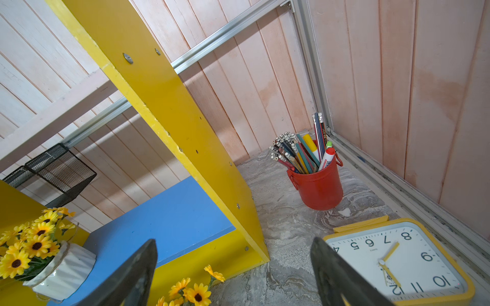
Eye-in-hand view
If the camera image were mistakenly flipped horizontally, would the red pencil cup at (319, 186) appear to the right or left of the gripper?

left

If the image is read out row by row starting from the top, is the yellow clock at (393, 252) reached after the red pencil cup at (319, 186)?

yes

Which of the yellow clock at (393, 252) or the red pencil cup at (319, 186) could be slid left, as the camera sees it, without getting any closer to the other?

the red pencil cup

